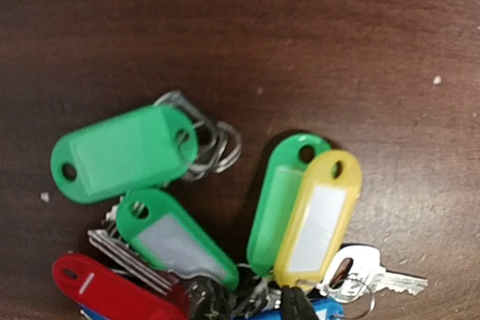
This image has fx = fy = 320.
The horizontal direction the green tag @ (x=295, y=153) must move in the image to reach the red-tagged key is left.
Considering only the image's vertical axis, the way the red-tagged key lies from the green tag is down.
